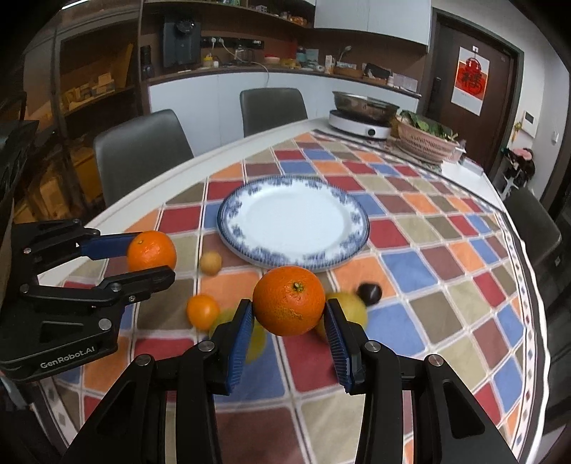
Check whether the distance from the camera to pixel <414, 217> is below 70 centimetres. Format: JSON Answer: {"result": true}
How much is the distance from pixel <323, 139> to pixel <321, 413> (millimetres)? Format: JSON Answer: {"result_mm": 681}
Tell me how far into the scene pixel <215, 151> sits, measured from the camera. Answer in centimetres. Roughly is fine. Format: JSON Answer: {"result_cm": 51}
